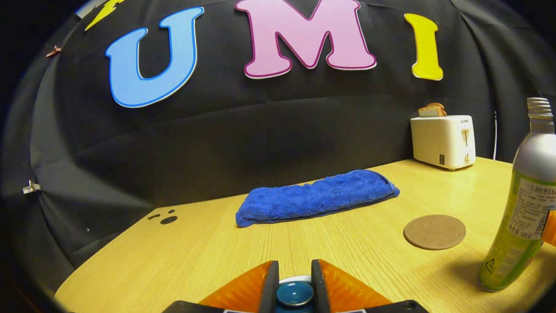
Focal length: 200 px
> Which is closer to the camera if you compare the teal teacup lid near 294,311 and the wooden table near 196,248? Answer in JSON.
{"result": "teal teacup lid"}
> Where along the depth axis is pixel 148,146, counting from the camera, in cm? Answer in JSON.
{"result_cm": 48.5}
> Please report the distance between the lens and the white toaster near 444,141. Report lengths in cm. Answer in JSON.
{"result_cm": 40.2}
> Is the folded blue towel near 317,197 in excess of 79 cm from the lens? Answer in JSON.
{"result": false}
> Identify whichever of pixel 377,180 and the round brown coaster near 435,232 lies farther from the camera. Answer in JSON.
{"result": "pixel 377,180"}
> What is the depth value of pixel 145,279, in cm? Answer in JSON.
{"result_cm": 20.2}
